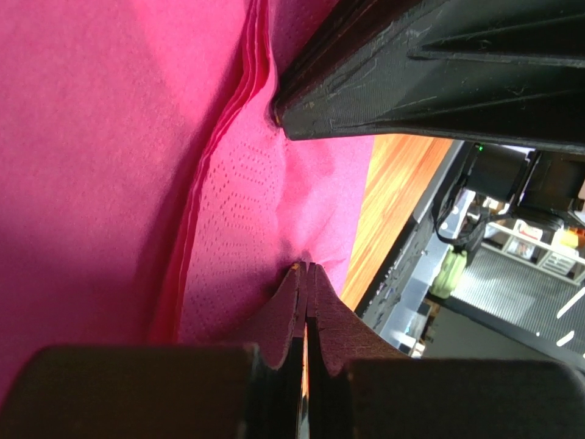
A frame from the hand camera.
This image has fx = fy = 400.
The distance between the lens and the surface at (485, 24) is 7.3 cm.
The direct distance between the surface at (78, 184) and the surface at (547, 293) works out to 492.7 cm.
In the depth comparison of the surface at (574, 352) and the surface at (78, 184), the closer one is the surface at (78, 184).
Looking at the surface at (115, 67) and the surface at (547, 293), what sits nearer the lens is the surface at (115, 67).
